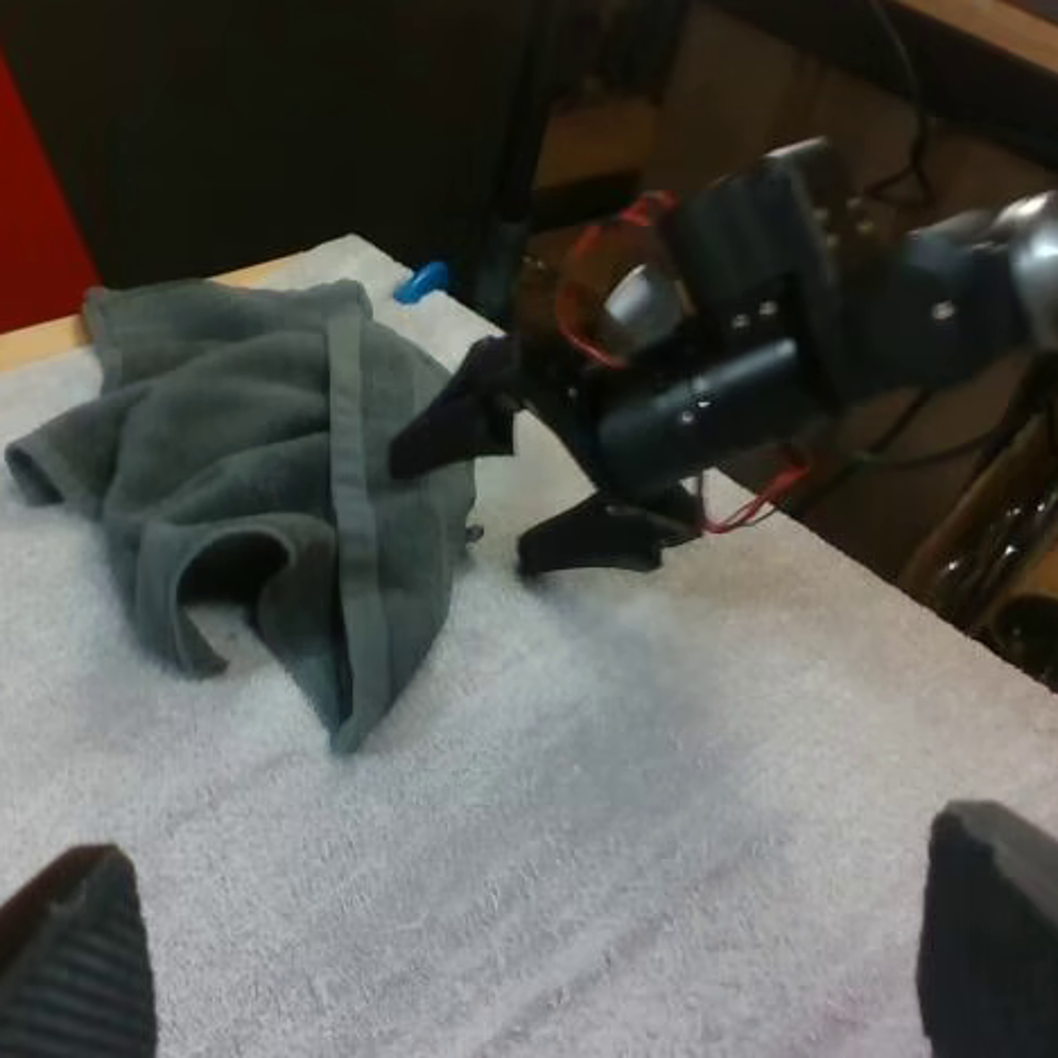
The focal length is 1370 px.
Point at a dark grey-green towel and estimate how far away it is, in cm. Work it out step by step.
Pixel: (227, 460)
Opposite edges: (103, 389), (451, 573)
Apparent span = √((451 − 103)² + (573 − 389)²) = 394 px
Actual span ≈ 18.9 cm
Distance = focal length × actual span / apparent span = 1370 × 18.9 / 394 = 65.7 cm
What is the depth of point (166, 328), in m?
0.682
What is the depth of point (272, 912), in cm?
48.3
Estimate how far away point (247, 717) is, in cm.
54.8
